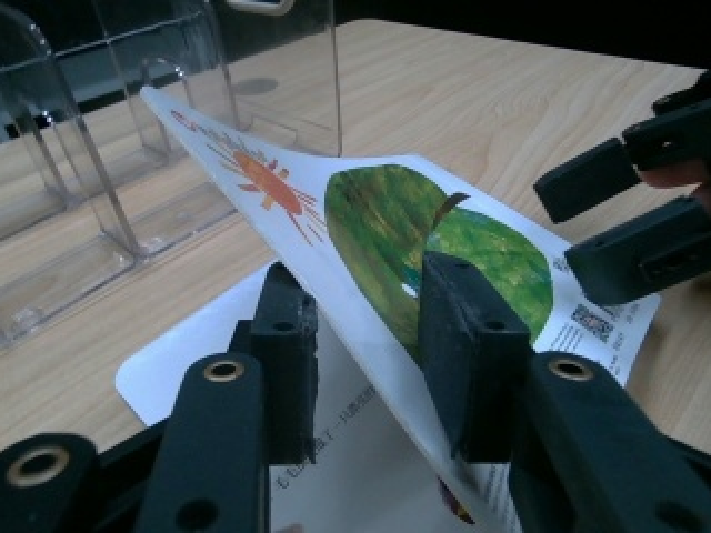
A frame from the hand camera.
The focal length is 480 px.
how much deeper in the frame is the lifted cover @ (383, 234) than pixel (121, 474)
~10.1 centimeters
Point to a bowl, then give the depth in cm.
bowl not found
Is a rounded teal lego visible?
nope
